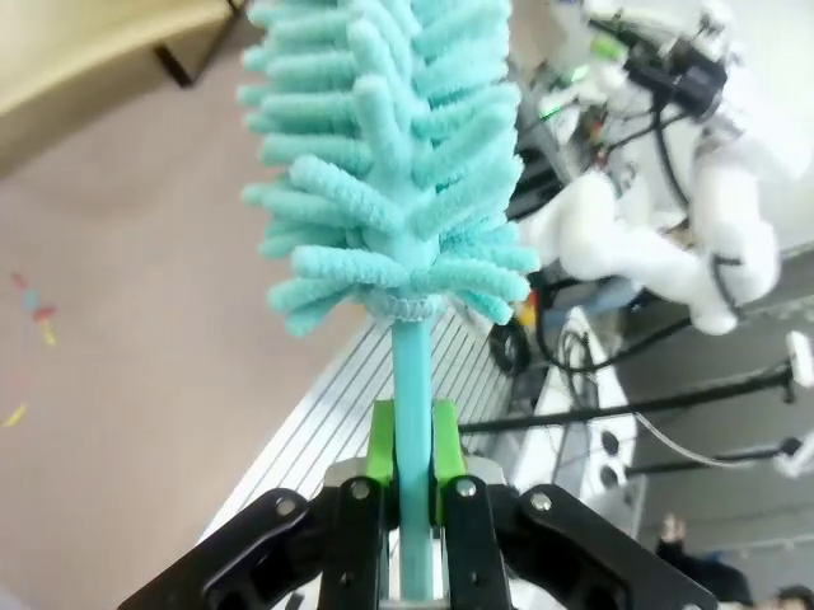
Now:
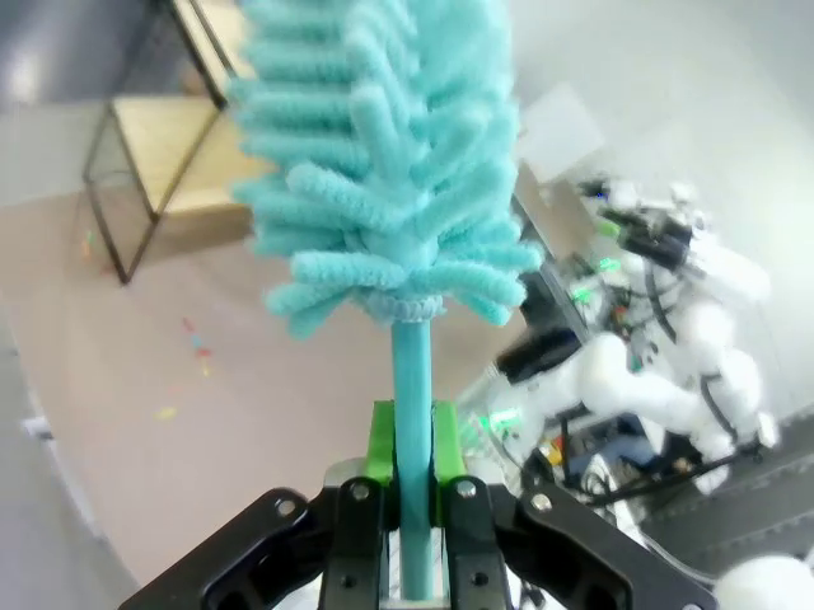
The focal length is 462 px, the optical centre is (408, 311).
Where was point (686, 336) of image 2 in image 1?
[704, 212]
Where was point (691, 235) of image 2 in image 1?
[725, 76]
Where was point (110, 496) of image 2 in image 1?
out of view
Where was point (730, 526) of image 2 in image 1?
[708, 362]
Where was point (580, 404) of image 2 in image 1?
[557, 262]
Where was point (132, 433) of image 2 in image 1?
out of view
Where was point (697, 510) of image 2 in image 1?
[674, 339]
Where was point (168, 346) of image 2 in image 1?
[0, 319]
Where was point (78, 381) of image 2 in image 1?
out of view
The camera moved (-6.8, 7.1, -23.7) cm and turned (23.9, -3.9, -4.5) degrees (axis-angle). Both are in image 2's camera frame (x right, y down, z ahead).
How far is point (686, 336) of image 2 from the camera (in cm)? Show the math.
In image 1: (704, 212)
Lens distortion: too large to triangulate
Depth ≈ 73.3 cm
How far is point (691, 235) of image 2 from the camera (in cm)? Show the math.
In image 1: (725, 76)
Lens distortion: too large to triangulate
Depth ≈ 68.3 cm
